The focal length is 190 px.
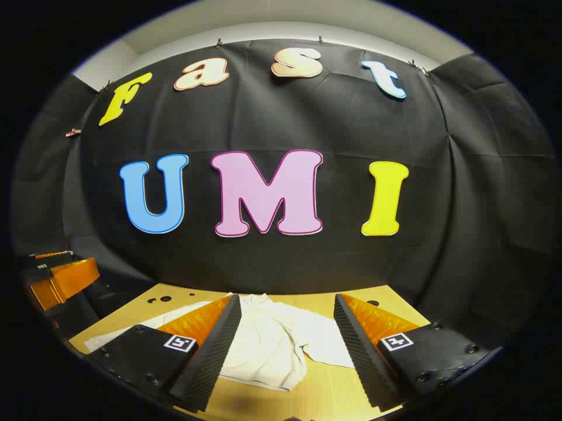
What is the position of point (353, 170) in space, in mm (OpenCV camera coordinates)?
(250, -160, 609)

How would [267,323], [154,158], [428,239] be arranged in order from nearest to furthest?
[267,323] < [154,158] < [428,239]

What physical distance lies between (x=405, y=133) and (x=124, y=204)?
1.169 meters

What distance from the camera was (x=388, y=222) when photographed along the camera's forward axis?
2.091 ft

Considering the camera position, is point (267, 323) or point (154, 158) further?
point (154, 158)

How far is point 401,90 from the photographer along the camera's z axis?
584 millimetres

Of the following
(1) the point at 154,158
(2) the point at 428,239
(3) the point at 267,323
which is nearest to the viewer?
(3) the point at 267,323

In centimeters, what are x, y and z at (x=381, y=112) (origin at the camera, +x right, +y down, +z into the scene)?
(40.5, -45.7, 58.9)

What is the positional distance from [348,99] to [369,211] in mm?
498

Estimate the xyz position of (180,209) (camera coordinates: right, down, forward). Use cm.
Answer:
(-35.5, -0.6, 60.0)

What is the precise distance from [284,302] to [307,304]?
0.298 ft

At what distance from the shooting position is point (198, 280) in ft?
2.233

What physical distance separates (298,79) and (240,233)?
0.692 m

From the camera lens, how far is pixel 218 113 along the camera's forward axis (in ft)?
1.835

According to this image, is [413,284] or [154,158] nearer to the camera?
[154,158]

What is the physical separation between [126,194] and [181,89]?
52.1 cm

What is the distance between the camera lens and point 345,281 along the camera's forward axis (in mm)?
695

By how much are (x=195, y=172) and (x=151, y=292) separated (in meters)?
0.614

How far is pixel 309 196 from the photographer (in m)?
0.605

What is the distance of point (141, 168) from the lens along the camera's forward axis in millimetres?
549

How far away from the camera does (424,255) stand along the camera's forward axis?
65.5 centimetres

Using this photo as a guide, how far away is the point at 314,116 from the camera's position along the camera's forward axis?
0.581 metres

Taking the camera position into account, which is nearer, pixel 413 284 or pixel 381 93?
pixel 381 93
